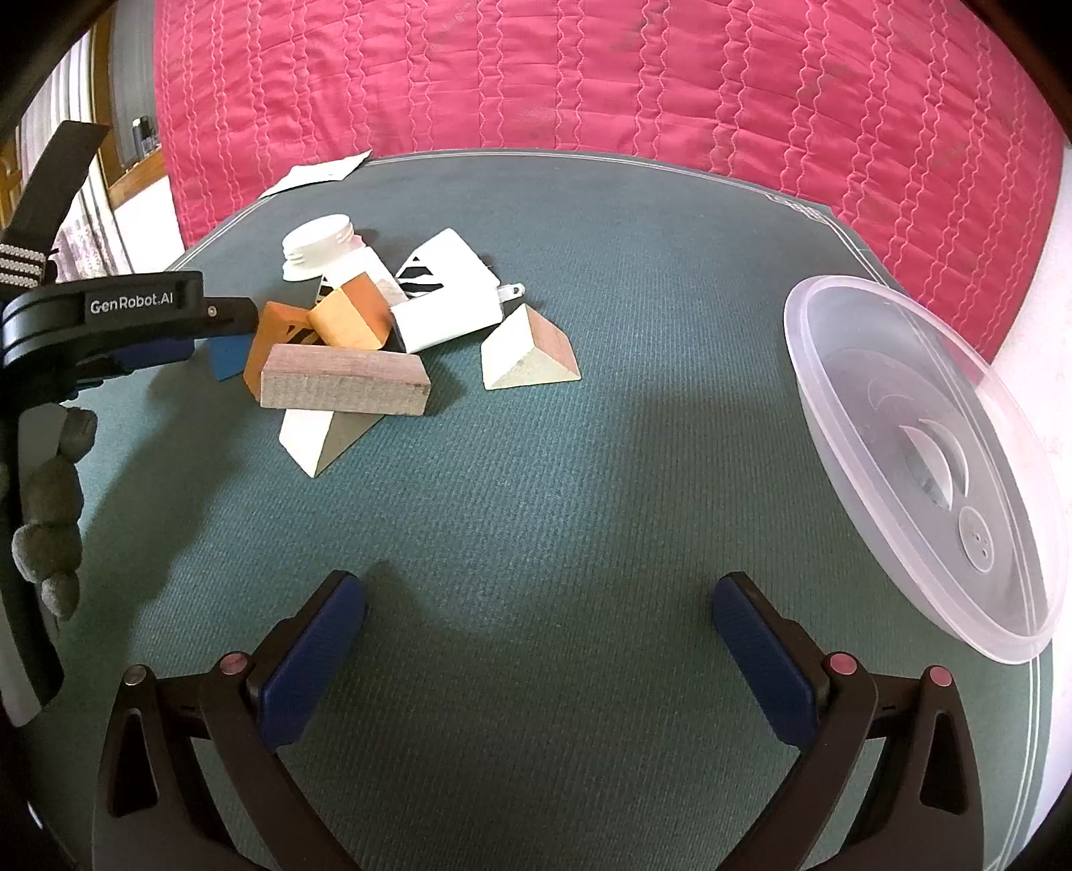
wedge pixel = (530, 352)
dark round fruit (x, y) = not in this picture
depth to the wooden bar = 13 cm
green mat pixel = (537, 470)
